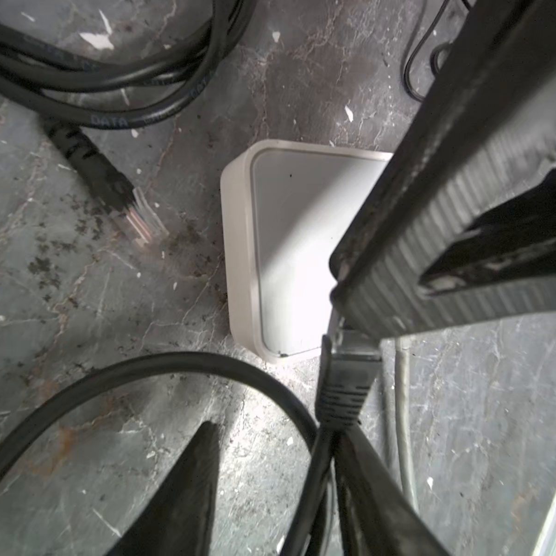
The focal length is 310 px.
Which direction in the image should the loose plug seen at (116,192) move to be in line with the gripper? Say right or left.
right
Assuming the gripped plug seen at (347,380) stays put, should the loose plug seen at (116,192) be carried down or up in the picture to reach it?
down
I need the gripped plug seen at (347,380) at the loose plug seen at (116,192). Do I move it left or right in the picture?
left
